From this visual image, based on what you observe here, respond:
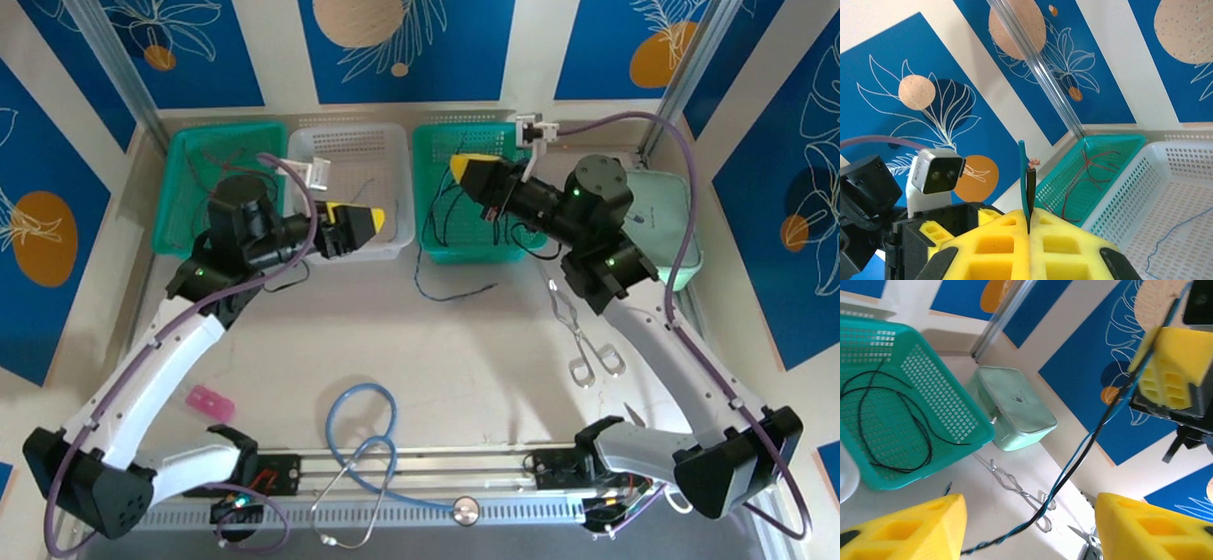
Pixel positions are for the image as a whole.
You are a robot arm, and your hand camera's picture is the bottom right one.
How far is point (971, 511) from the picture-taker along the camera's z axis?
0.468 metres

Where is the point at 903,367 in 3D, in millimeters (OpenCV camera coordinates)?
(-306, -130, 566)

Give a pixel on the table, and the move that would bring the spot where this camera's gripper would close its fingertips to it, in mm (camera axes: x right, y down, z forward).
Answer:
(959, 470), offset (-151, 78, 417)

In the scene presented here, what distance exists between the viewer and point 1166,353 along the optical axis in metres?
0.143

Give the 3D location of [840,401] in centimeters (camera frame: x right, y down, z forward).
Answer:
(-35.6, -3.4, 43.4)

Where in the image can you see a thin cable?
(1085, 449)

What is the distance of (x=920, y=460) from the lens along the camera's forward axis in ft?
1.516

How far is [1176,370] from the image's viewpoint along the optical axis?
0.145 m

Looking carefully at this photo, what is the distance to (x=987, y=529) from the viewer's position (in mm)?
466

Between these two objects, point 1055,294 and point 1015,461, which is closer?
point 1015,461

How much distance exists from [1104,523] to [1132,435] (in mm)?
684

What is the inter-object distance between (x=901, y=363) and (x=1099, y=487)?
28.13 inches

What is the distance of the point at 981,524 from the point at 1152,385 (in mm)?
421

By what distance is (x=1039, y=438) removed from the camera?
0.733 metres

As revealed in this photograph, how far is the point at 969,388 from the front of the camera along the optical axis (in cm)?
66.3

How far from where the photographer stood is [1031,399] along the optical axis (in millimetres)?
737

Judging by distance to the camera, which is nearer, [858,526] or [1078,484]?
[858,526]

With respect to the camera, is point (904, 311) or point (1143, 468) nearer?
point (904, 311)

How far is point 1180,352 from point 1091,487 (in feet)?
2.412
